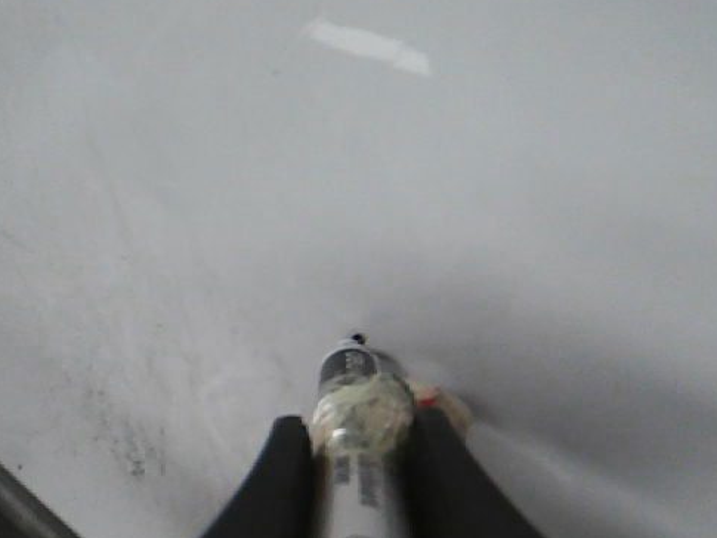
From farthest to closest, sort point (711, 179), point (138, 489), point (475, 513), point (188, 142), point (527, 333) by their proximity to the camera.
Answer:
point (138, 489), point (188, 142), point (527, 333), point (711, 179), point (475, 513)

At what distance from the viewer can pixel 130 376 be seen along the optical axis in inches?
10.08

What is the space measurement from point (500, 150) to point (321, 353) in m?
0.078

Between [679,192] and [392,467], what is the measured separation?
9.1 centimetres

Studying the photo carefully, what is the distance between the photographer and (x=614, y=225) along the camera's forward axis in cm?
15.5

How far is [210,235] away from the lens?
220 millimetres

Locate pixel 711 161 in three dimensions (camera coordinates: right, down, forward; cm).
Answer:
(6.9, -2.1, 14.3)

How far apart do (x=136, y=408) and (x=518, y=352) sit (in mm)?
148

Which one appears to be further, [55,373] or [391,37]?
[55,373]

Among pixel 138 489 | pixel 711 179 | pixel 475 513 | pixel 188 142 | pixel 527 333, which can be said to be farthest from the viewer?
pixel 138 489

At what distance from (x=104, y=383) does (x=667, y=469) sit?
19.2 centimetres

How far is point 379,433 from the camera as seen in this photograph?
10.2 centimetres

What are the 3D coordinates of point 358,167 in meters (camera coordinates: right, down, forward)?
(0.000, -0.026, 0.186)

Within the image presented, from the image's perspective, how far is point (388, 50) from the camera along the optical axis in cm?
17.5

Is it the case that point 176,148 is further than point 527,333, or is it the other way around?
point 176,148

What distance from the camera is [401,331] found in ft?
0.623

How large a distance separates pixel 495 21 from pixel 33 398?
9.33 inches

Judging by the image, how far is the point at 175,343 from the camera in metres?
0.239

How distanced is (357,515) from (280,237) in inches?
5.05

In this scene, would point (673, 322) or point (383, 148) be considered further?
point (383, 148)

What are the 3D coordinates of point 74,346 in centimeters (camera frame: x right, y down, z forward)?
(-10.6, 2.9, 27.1)

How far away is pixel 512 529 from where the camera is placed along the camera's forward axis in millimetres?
79

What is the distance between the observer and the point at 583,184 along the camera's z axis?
0.157 m
